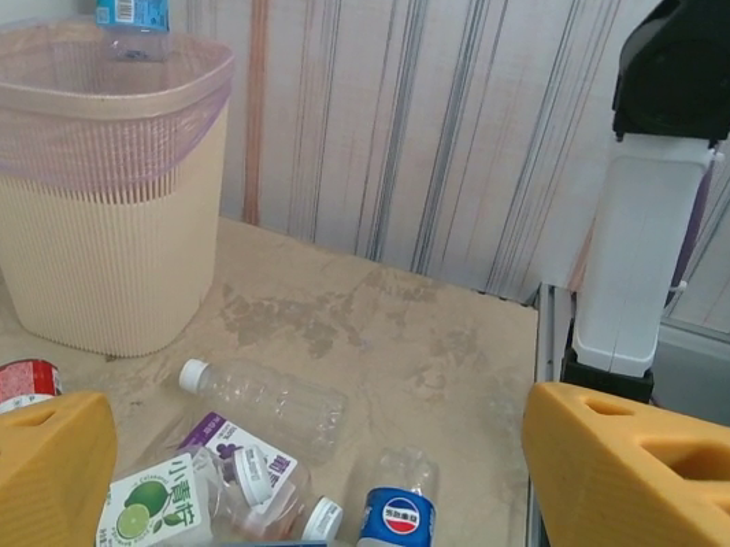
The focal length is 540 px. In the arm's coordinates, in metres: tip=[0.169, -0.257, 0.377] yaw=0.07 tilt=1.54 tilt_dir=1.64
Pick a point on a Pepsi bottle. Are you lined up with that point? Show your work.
Pepsi bottle: at (397, 518)
Where the gripper would land if lowered straight down: below the image
Error right in the image ≈ 0.087 m
Error up in the image ≈ 0.175 m
Image right, in the arm's axes = (cos(yaw), sin(yaw)) = (cos(0.07), sin(0.07)) = (0.998, 0.070)
Image up, in the arm's axes = (-sin(yaw), cos(yaw)) = (-0.070, 0.998)
Move = error right · image right + error up · image up = 0.087 · (0.998, 0.070) + 0.175 · (-0.070, 0.998) = (0.075, 0.181) m
Goal = tip + move = (0.169, -0.257) + (0.075, 0.181) = (0.244, -0.076) m
Length of the move = √(0.075² + 0.181²) = 0.196 m
Lined up (within 0.02 m)? 0.196 ≥ 0.02, so no
